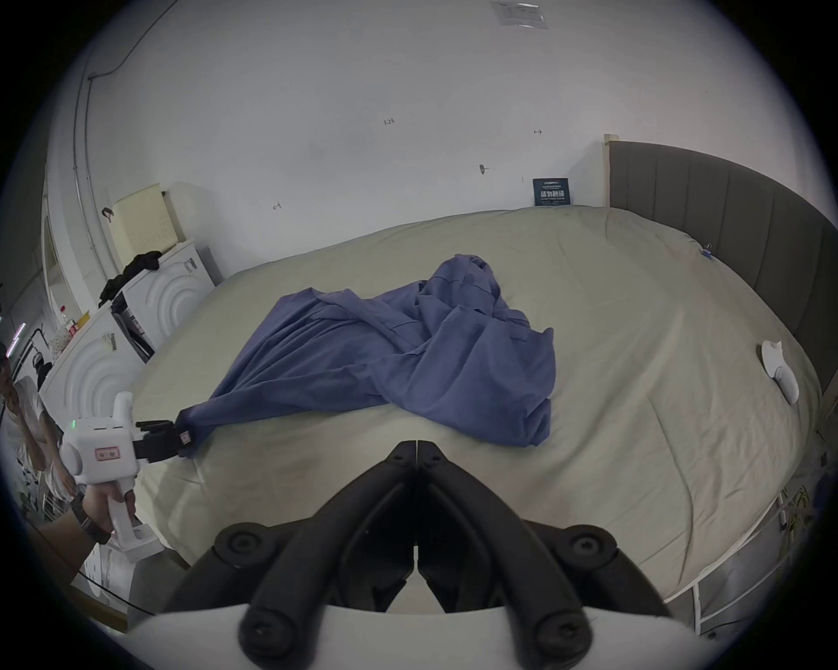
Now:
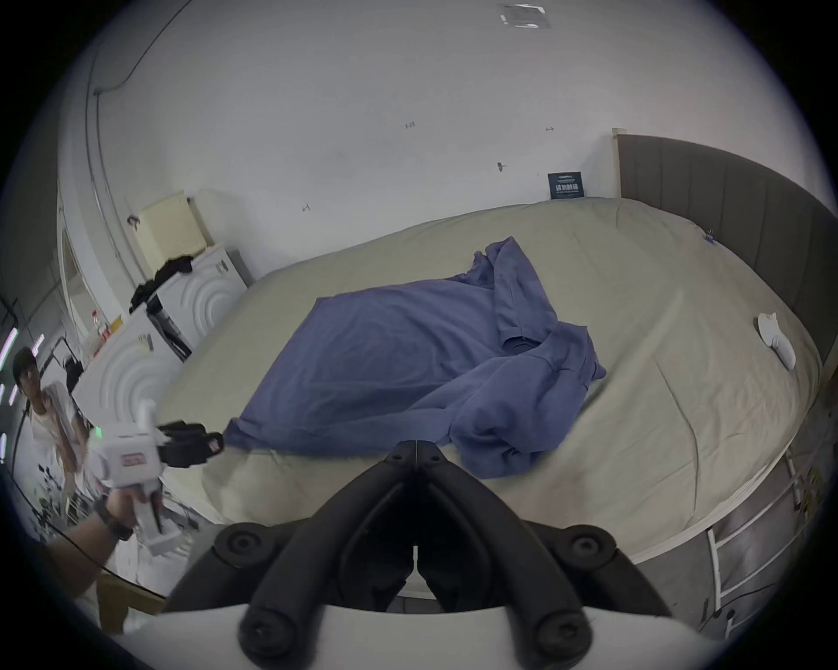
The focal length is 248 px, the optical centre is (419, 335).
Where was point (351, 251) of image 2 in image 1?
[318, 254]
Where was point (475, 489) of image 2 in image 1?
on the gripper
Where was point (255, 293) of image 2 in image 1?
[223, 292]
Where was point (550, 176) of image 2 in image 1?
[535, 181]
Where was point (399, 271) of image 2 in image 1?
[359, 277]
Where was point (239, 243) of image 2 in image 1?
[210, 240]
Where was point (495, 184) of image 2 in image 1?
[476, 188]
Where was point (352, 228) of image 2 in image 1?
[322, 229]
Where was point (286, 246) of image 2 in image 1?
[256, 245]
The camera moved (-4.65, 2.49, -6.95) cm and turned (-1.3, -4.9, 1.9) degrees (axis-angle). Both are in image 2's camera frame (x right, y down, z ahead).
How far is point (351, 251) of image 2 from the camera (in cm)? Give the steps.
Same point in image 1: (318, 254)
Lens distortion: too large to triangulate
Depth by eye ~ 102.7 cm
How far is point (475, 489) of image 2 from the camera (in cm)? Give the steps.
Same point in image 1: it moves with the camera, so can't triangulate
Depth by eye ~ 6.8 cm
